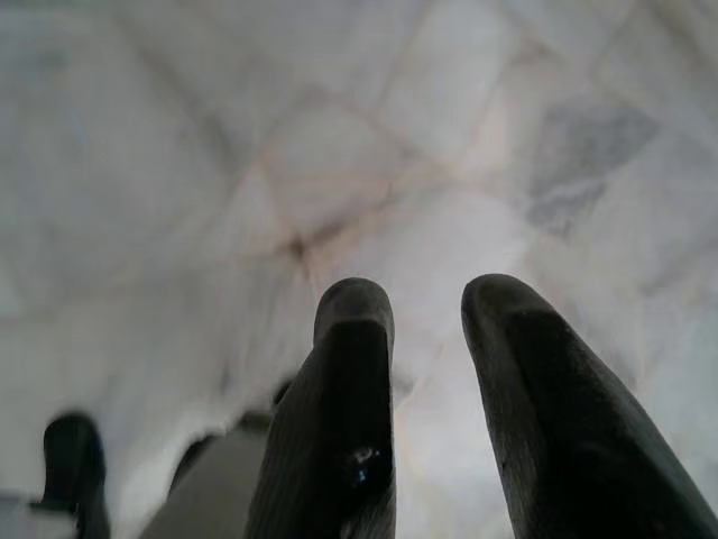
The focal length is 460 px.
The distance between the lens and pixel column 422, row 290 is sixty-six centimetres.
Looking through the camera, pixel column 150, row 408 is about sixty-three centimetres away.
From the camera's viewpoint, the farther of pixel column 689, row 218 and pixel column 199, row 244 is pixel column 689, row 218.
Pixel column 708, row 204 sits seventy-seven centimetres from the camera.
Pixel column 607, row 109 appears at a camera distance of seventy-seven centimetres.
